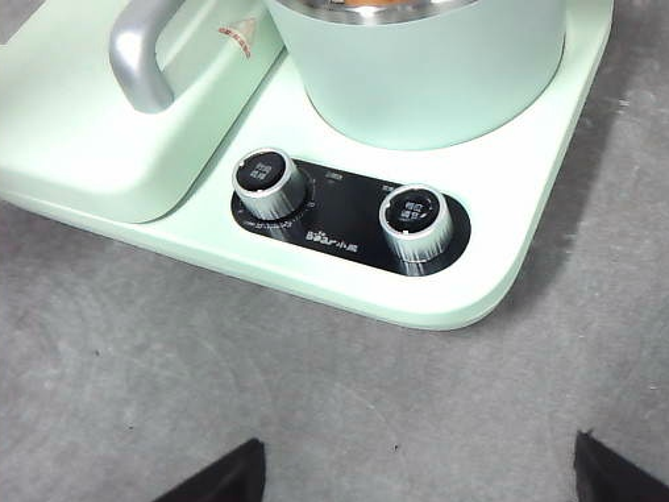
<question>To group a napkin with the lid at [116, 95], which side of the photo, left or right, should it be placed on?</question>
<answer>left</answer>
<question>Scanning sideways across the image, starting from which edge, left or right, would the lid at [116, 95] turn up sooner?</question>
<answer>left</answer>
